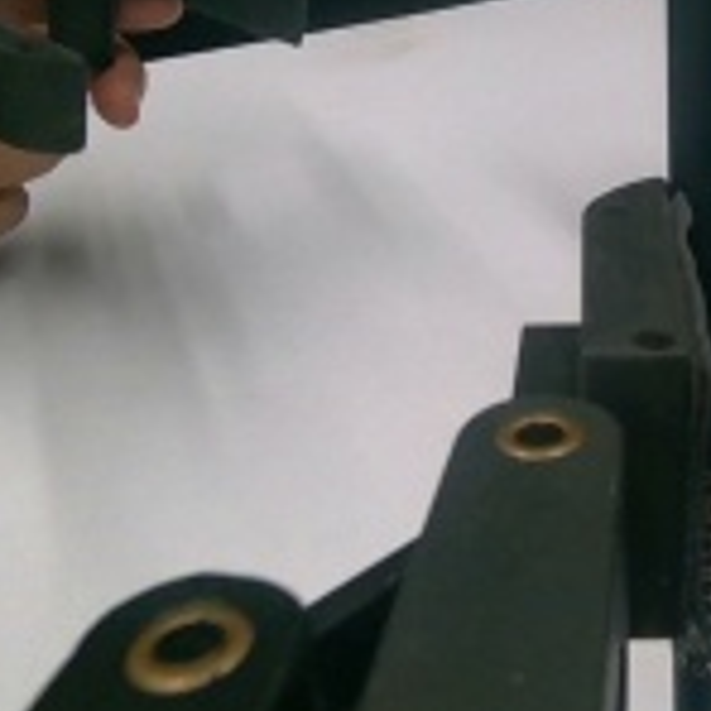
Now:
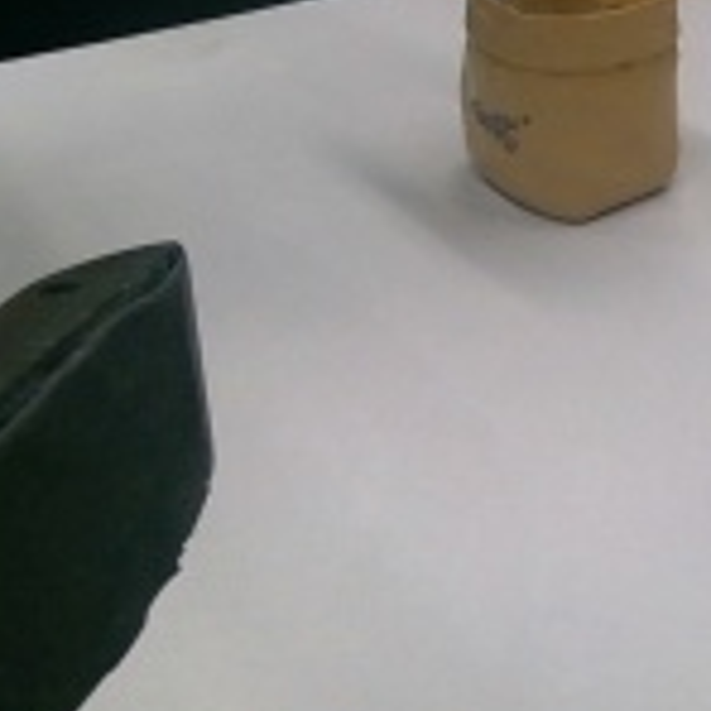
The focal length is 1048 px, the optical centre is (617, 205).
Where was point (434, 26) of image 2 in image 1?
[635, 39]
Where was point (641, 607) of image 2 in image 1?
out of view
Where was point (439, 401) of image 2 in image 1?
hidden
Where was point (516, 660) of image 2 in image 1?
out of view
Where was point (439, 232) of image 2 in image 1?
hidden
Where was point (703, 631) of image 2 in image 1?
out of view
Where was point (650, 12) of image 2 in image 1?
out of view
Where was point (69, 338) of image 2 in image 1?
on the gripper
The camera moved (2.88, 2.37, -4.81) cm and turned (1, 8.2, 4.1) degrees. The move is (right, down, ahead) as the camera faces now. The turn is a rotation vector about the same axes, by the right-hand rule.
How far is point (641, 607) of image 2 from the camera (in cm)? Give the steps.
Match in image 1: out of view, so can't triangulate
Estimated depth: about 22.5 cm
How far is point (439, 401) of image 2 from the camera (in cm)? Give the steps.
Match in image 1: hidden, so can't triangulate
Estimated depth: about 28.7 cm
